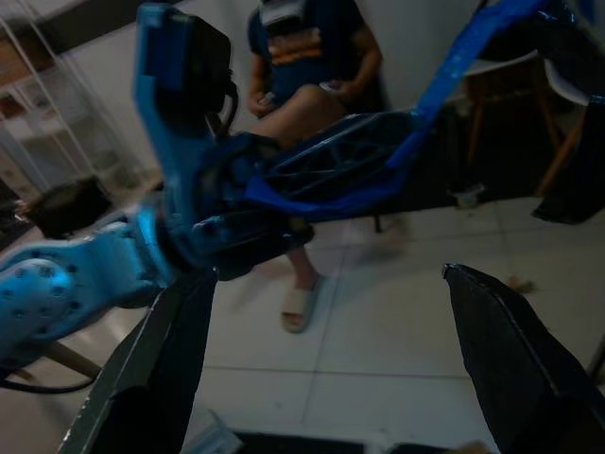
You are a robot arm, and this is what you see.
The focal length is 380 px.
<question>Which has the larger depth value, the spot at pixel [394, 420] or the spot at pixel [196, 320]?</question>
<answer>The spot at pixel [394, 420].</answer>
